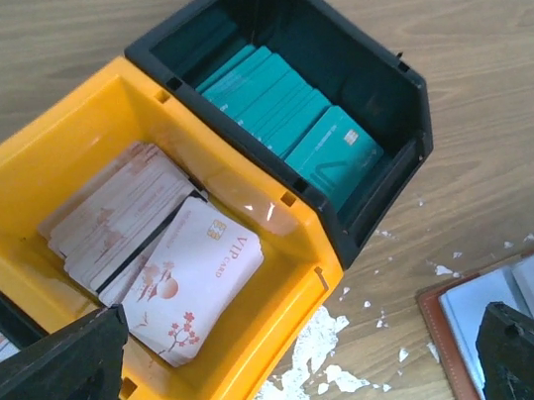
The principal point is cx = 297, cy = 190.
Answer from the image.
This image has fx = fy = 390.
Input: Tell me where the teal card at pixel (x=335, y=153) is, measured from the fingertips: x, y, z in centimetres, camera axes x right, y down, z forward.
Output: (2.8, -6.2, 19.9)
